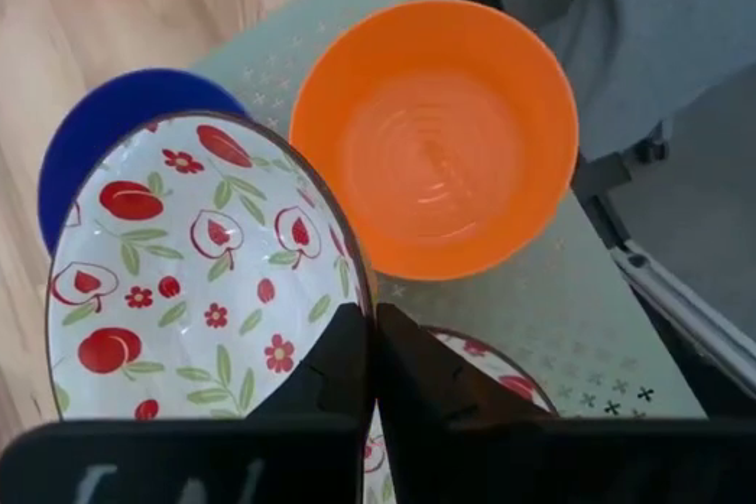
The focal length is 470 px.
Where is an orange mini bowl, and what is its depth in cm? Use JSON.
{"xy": [435, 126], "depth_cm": 23.3}
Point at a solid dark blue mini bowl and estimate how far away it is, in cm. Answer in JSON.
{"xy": [149, 93], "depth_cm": 23.2}
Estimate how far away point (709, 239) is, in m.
1.074
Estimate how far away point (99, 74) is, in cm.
45.0
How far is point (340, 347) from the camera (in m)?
0.081
